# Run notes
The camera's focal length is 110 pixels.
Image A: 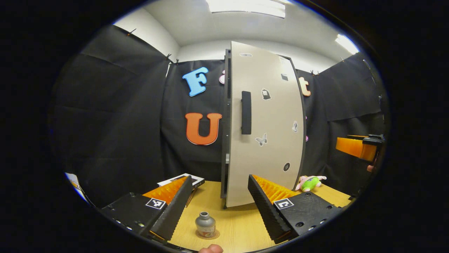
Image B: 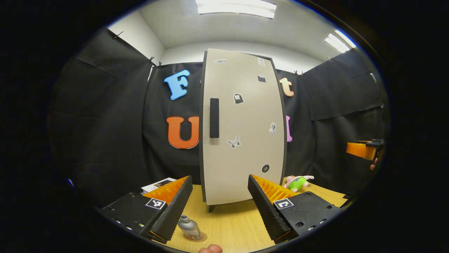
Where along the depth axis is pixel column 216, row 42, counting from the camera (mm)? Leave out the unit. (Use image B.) 1203
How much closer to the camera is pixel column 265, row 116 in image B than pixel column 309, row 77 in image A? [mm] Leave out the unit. 446
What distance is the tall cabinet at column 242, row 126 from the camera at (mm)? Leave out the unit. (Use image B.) 369
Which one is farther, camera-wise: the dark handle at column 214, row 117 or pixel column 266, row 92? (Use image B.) pixel column 266, row 92
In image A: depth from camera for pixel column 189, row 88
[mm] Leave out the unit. 931
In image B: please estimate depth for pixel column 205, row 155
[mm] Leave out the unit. 326
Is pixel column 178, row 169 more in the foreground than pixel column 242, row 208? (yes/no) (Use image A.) no
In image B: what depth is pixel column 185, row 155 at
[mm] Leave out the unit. 801
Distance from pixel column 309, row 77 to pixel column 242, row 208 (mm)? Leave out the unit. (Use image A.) 1442
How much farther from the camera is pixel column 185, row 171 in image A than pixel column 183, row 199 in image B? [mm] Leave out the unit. 771
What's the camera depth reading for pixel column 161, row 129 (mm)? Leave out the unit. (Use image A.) 873
